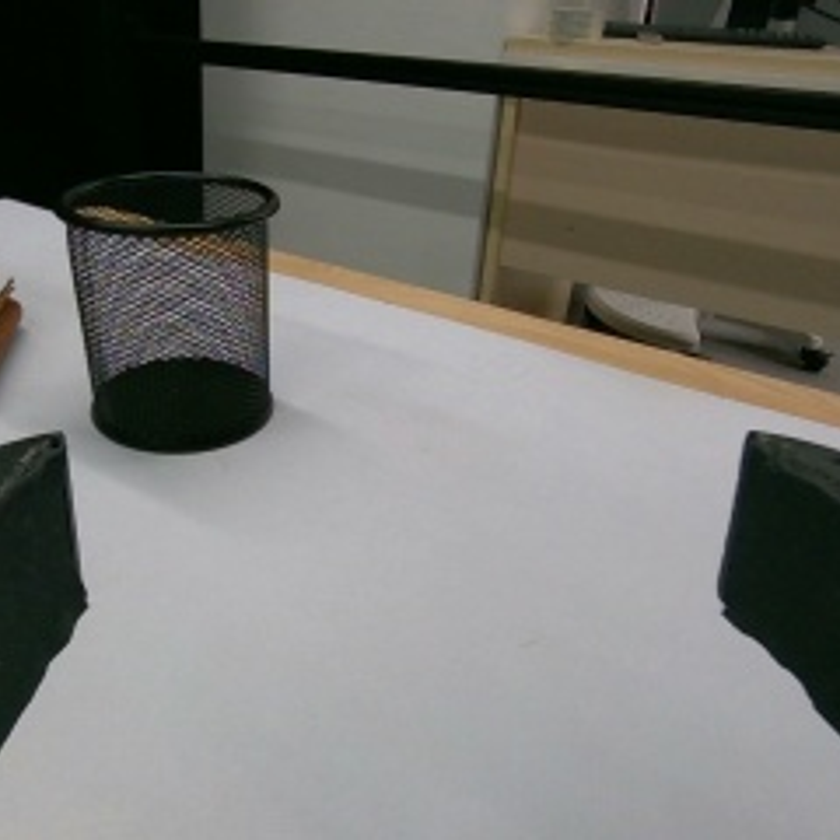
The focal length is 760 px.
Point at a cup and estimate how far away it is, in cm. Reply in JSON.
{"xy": [169, 229], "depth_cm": 27.3}
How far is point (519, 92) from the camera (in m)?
1.092
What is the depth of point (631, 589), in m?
0.257
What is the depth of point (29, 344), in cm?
41.1
